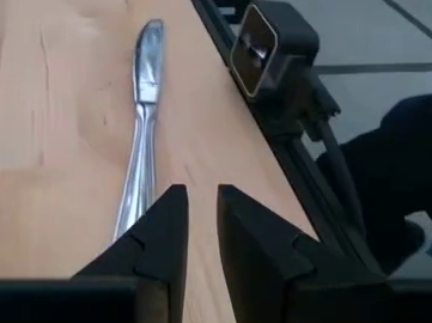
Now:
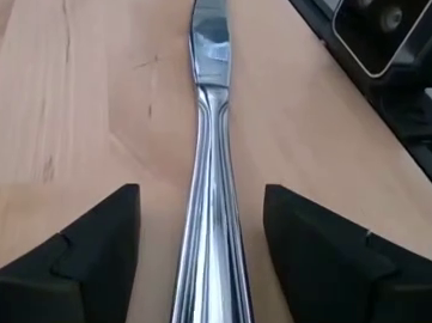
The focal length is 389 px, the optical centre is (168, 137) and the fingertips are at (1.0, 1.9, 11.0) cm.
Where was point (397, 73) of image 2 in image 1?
[262, 95]
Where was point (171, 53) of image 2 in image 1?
[120, 77]
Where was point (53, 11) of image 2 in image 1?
[34, 46]
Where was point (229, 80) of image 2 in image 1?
[157, 98]
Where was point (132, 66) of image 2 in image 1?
[93, 89]
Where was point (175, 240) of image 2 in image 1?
[115, 206]
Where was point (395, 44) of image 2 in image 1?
[259, 77]
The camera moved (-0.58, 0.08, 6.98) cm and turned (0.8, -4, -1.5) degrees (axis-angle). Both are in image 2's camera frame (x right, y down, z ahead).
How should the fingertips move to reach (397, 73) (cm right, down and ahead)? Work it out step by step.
Match in image 1: (262, 95)
Lens distortion: small
With the camera's turn undone = (262, 95) rotated by (-0.8, 4, 1.5) degrees = (292, 103)
Disparity in x = 292 - 397 = -105 px
Pixels from centre = 292 - 168 = 124 px
Depth = (focal length × move right - pixels from centre × move ahead) / disparity = (389 × (-0.58) - 124 × 6.98) / (-105) = (-225.62 - 865.52) / (-105) = -1091.14 / (-105) = 10.4 cm
Right of the camera = (x - centre x) × depth / focal length = (397 - 168) × 10.4 / 389 = 6.1 cm
Down from the camera = (y - centre y) × depth / focal length = (73 - 137) × 10.4 / 389 = -1.7 cm
From the fingertips = (right, down, depth) - fingertips = (6.1, -1.7, 10.4) - (1.0, 1.9, 11.0) = (5.1, -3.6, -0.6) cm
Would the fingertips close on that exact spot? no
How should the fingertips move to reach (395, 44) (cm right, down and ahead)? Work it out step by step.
Match in image 1: (259, 77)
Lens distortion: small
With the camera's turn undone = (259, 77) rotated by (-0.8, 4, 1.5) degrees = (289, 84)
Disparity in x = 289 - 395 = -106 px
Pixels from centre = 289 - 168 = 121 px
Depth = (focal length × move right - pixels from centre × move ahead) / disparity = (389 × (-0.58) - 121 × 6.98) / (-106) = (-225.62 - 844.58) / (-106) = -1070.2 / (-106) = 10.1 cm
Right of the camera = (x - centre x) × depth / focal length = (395 - 168) × 10.1 / 389 = 5.9 cm
Down from the camera = (y - centre y) × depth / focal length = (44 - 137) × 10.1 / 389 = -2.4 cm
From the fingertips = (right, down, depth) - fingertips = (5.9, -2.4, 10.1) - (1.0, 1.9, 11.0) = (4.9, -4.3, -0.9) cm
Would the fingertips close on that exact spot? no
